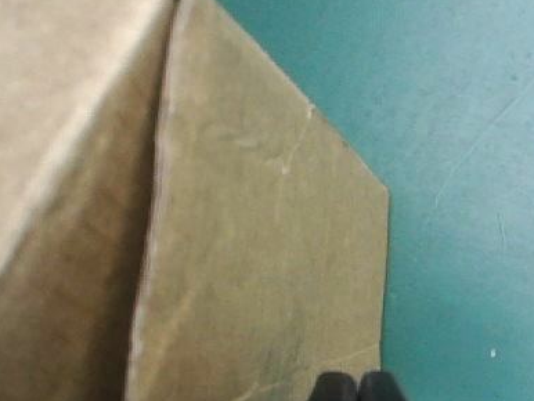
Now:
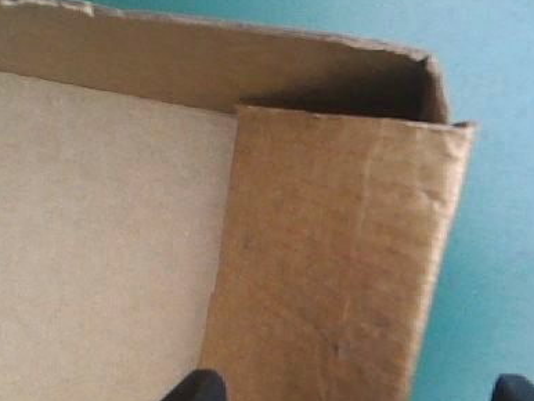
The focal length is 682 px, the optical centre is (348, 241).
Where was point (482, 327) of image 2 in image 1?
out of view
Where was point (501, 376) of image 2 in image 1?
on the gripper
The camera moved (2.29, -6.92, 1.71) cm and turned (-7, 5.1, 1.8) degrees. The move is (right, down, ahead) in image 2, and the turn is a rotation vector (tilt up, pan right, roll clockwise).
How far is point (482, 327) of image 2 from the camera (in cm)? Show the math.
Match in image 1: out of view, so can't triangulate
Depth: about 23.0 cm
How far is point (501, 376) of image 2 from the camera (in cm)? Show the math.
Match in image 1: it moves with the camera, so can't triangulate
Depth: about 11.8 cm
